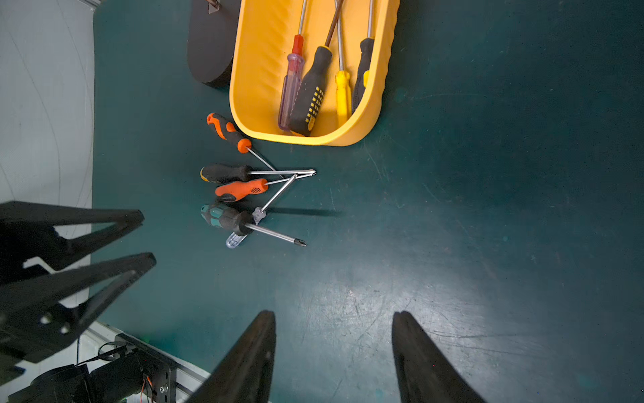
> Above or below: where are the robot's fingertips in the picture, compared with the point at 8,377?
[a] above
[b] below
a
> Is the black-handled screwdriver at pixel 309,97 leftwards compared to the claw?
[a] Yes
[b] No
a
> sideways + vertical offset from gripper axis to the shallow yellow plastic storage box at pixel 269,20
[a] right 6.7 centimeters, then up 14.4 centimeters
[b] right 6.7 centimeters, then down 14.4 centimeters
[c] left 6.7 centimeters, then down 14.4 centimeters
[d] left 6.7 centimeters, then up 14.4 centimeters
d
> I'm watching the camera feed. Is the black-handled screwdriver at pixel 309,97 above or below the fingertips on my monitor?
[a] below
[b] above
b
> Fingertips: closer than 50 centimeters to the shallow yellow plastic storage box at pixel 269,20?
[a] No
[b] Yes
b
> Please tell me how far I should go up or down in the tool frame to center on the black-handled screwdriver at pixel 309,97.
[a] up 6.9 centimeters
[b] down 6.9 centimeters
a
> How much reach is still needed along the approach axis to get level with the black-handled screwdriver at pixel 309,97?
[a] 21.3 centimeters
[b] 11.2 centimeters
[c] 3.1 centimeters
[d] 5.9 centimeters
a
